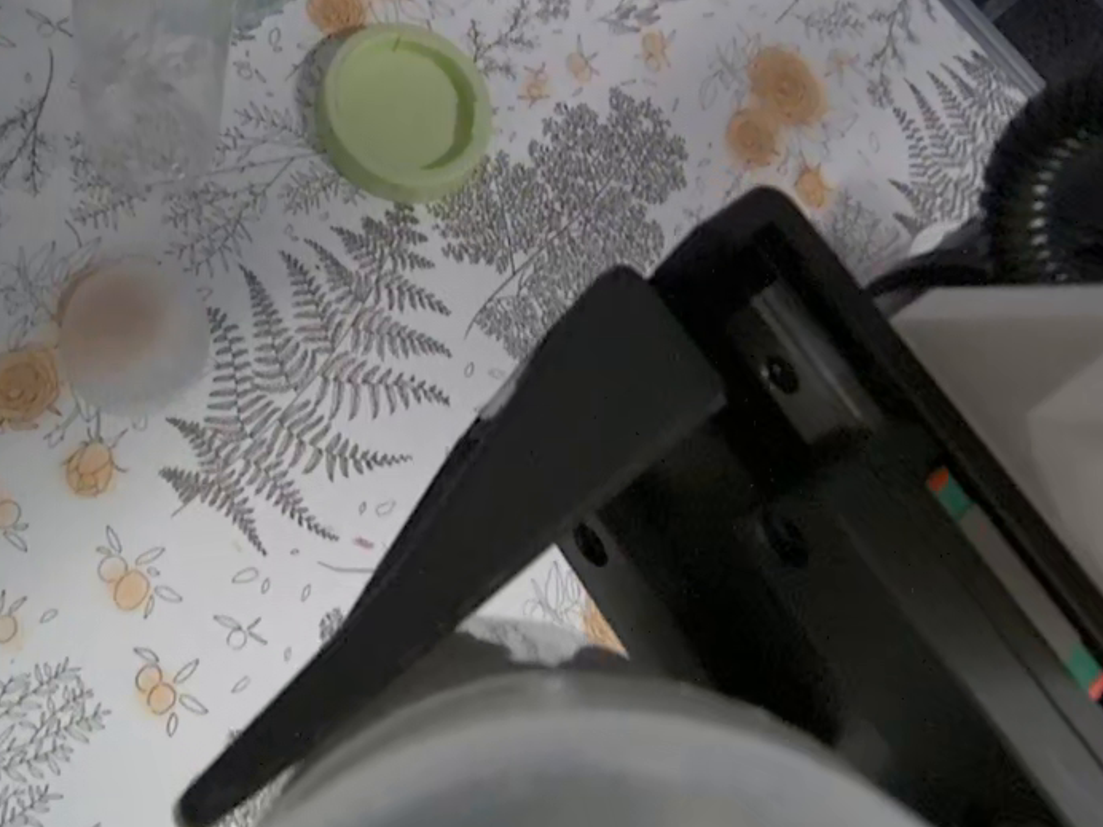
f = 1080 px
Input: Which has the larger distance to the camera, the frosted lid @ x=129, y=329 or the pale green lid @ x=394, y=120?
Output: Looks like the pale green lid.
Input: Could a parallel gripper set to 38 millimeters close around the pale green lid @ x=394, y=120? Answer yes or no.
Output: No.
